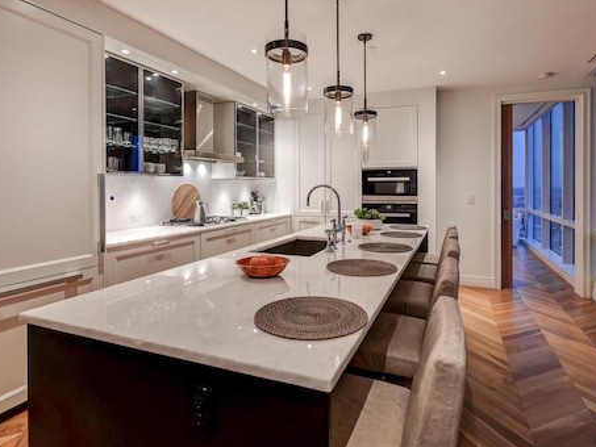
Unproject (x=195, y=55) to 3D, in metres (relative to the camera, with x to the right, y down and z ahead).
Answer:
(-0.97, -1.60, 3.47)

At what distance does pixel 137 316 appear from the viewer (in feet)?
4.08

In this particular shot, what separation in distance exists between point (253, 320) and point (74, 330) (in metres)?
0.54

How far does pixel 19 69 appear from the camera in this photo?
6.89 feet

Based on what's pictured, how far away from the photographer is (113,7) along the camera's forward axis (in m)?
2.62

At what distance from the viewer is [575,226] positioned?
4.35 meters

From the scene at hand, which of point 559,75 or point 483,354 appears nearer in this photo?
point 483,354

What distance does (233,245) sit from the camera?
4.05 m

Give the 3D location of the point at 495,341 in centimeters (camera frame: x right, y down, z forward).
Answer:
(167, 99, 307)

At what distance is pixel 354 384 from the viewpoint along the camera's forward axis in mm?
1363

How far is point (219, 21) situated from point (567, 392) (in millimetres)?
3531

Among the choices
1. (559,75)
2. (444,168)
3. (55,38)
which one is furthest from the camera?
(444,168)

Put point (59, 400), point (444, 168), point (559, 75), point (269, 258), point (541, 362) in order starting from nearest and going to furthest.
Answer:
point (59, 400) < point (269, 258) < point (541, 362) < point (559, 75) < point (444, 168)

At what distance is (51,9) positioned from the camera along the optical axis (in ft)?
7.40

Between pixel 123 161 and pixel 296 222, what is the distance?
109 inches

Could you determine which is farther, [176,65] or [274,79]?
[176,65]

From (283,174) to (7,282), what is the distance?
12.3ft

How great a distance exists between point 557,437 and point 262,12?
3193mm

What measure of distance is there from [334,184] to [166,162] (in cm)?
236

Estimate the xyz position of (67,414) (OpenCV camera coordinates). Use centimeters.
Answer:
(-74, 62, 127)

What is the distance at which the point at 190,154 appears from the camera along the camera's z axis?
12.2ft

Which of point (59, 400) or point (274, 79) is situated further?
point (274, 79)

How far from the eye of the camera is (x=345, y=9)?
2.56 metres
